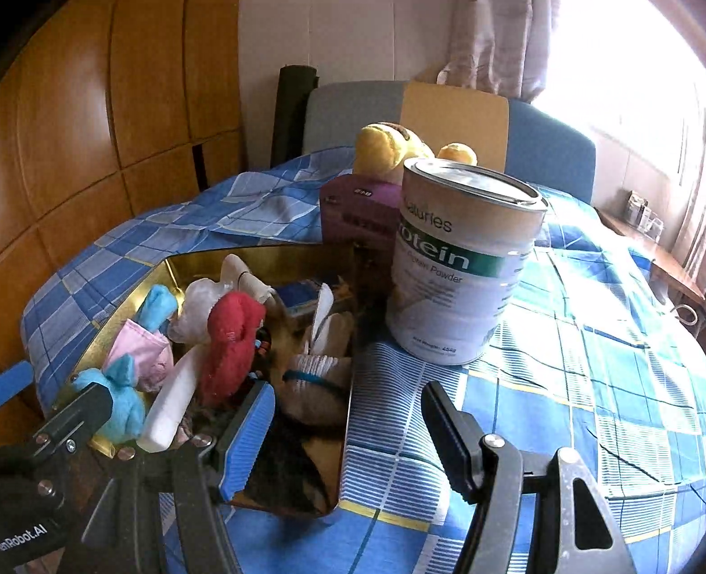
Say the depth of the spot at pixel (540,131). Maybe 68.2 centimetres.
Is the spot at pixel (388,508) or the spot at pixel (335,208) the nearer one? The spot at pixel (388,508) sits closer.
How far back from the lens is the spot at pixel (284,252)? Looks like 32.9 centimetres.
What's the distance from my viewpoint to the spot at pixel (218,109)? Looks like 103.1 centimetres.
What distance separates the spot at pixel (121,413) from the camera? About 14.2 centimetres.
What depth would a depth sensor at the camera report for the spot at pixel (186,415)? I'd estimate 17.4 centimetres.
how far is it the spot at pixel (218,109) to the spot at pixel (284,252) It comes to 122.7 centimetres.
How far apart are the spot at pixel (121,413) and the spot at pixel (540,131) in real space, point to point? Around 117.8 centimetres.
